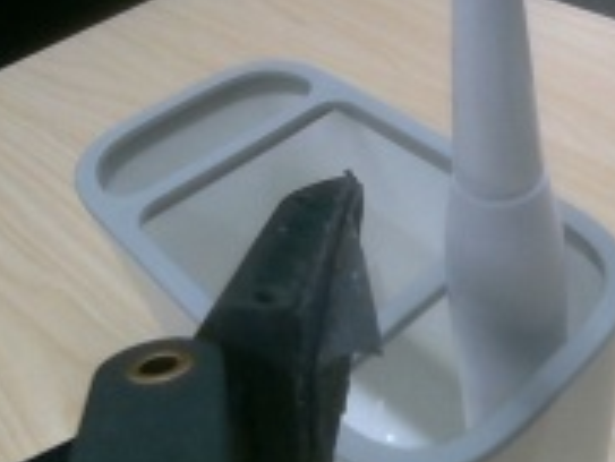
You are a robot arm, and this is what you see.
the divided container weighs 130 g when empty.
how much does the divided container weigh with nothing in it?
it weighs 130 g when empty.
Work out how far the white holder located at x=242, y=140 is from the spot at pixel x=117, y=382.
Roughly 14.7 cm
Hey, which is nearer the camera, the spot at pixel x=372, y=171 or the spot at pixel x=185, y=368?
The spot at pixel x=185, y=368
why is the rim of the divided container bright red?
it isn't red, the rim is grey
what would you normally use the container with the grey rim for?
it's normally used to hold and sort small items like brushes, pens or utensils.
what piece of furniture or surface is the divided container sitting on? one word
table
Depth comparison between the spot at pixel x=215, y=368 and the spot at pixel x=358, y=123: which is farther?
The spot at pixel x=358, y=123
